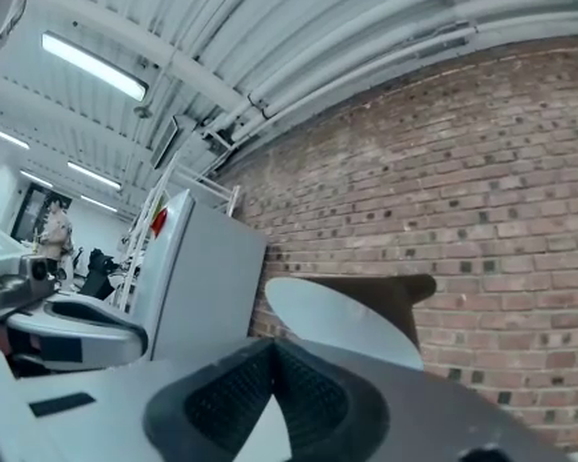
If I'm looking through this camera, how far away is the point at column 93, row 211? 4.65m.
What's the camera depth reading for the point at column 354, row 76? 1.11m.
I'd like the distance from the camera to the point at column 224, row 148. 2.18m.
